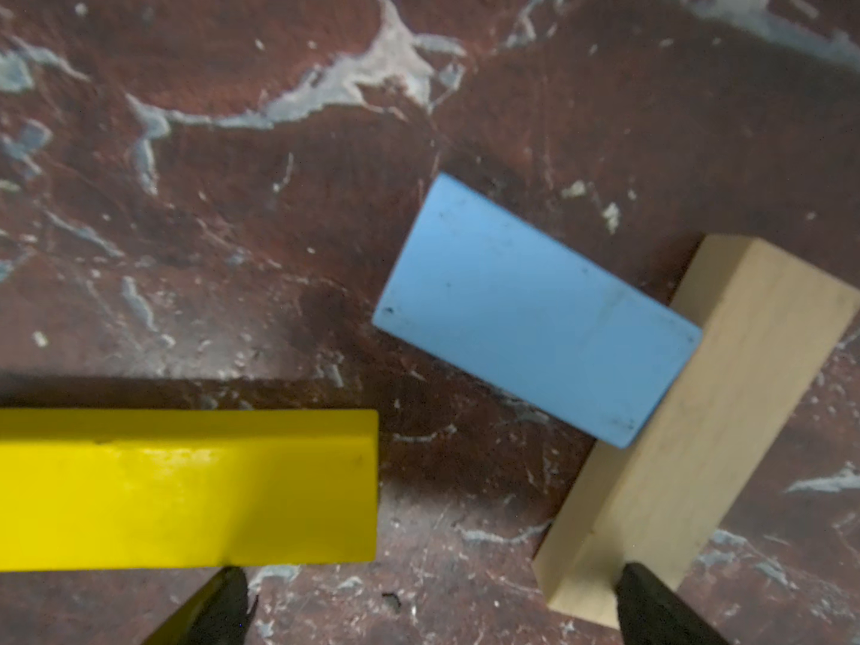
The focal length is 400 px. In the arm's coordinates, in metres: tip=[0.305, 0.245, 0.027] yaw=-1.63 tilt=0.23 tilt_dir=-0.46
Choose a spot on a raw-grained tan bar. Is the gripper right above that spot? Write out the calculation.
Raw-grained tan bar: at (699, 422)
Spot straight below the gripper: (429, 539)
Offset right in the image ~ 0.058 m
Offset up in the image ~ 0.037 m
Image right, in the arm's axes = (cos(yaw), sin(yaw)) = (cos(-1.63), sin(-1.63)) = (-0.059, -0.998)
Image up, in the arm's axes = (-sin(yaw), cos(yaw)) = (0.998, -0.059)
Move = offset right * image right + offset up * image up = 0.058 * (-0.059, -0.998) + 0.037 * (0.998, -0.059) = (0.034, -0.060) m
Target = tip + move = (0.305, 0.245) + (0.034, -0.060) = (0.339, 0.185) m
Length of the move = sqrt(0.034**2 + (-0.060)**2) = 0.069 m
Lined up (within 0.02 m)? 0.069 >= 0.02, so no
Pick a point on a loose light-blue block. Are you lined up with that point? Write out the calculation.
Loose light-blue block: at (538, 311)
Spot straight below the gripper: (429, 539)
Offset right in the image ~ 0.019 m
Offset up in the image ~ 0.060 m
Image right, in the arm's axes = (cos(yaw), sin(yaw)) = (cos(-1.63), sin(-1.63)) = (-0.059, -0.998)
Image up, in the arm's axes = (-sin(yaw), cos(yaw)) = (0.998, -0.059)
Move = offset right * image right + offset up * image up = 0.019 * (-0.059, -0.998) + 0.060 * (0.998, -0.059) = (0.059, -0.023) m
Target = tip + move = (0.305, 0.245) + (0.059, -0.023) = (0.364, 0.222) m
Length of the move = sqrt(0.059**2 + (-0.023)**2) = 0.063 m
Lined up (within 0.02 m)? 0.063 >= 0.02, so no
